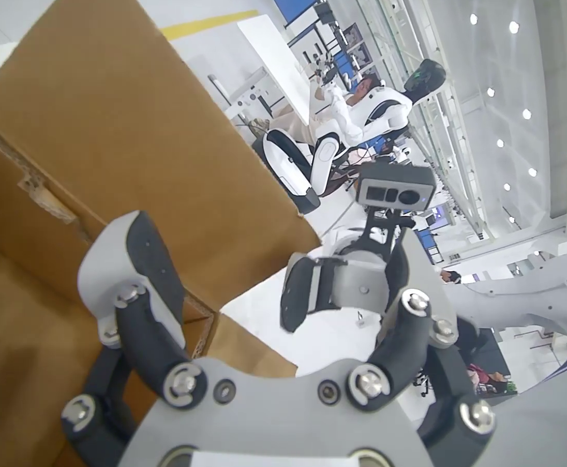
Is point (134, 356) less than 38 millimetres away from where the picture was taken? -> no
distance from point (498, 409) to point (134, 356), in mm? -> 548 millimetres
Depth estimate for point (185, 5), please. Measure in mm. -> 2187 millimetres
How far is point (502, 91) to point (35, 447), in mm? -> 7643 millimetres
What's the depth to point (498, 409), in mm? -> 374 millimetres
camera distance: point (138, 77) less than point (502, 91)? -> yes
